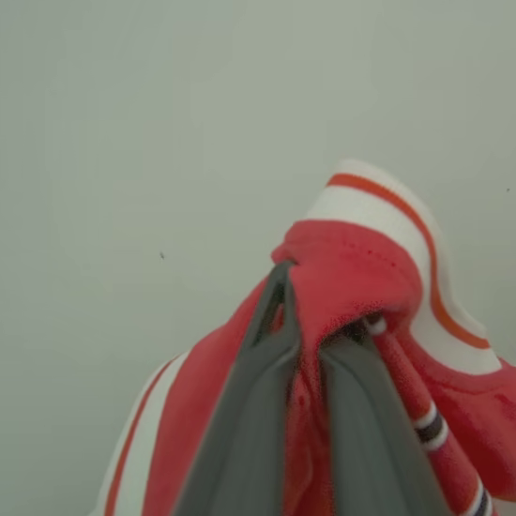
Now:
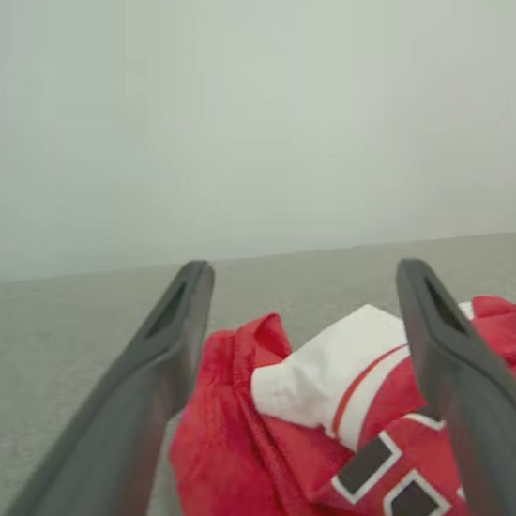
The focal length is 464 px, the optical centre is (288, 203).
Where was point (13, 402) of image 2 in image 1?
out of view
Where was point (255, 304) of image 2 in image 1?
out of view
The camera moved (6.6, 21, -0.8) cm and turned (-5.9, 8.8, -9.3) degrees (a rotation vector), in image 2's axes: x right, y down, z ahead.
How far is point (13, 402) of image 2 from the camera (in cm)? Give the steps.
Same point in image 1: out of view, so can't triangulate
Estimated depth ≈ 24.5 cm
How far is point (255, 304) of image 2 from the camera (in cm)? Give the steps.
Same point in image 1: out of view, so can't triangulate
Estimated depth ≈ 36.7 cm
